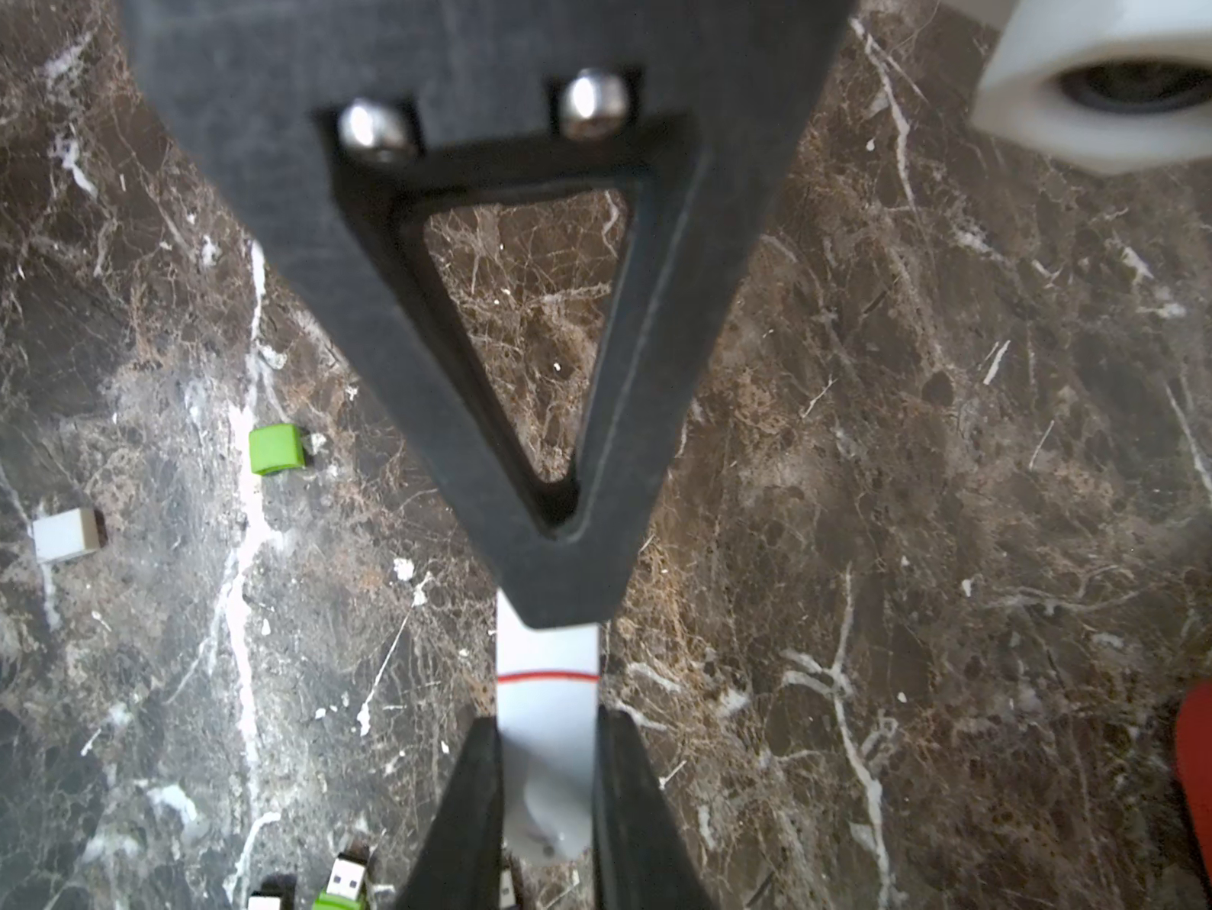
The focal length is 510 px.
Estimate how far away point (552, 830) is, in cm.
9.3
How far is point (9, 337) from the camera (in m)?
0.215
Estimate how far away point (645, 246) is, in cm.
6.6
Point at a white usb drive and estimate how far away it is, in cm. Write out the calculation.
Position in the image: (547, 776)
Edge pixels: (498, 729), (596, 729)
Size in pixels = 596 − 498 = 98 px
Physical size ≈ 1.7 cm
Distance from the camera = focal length × physical size / size in pixels = 510 × 1.7 / 98 = 8.8 cm
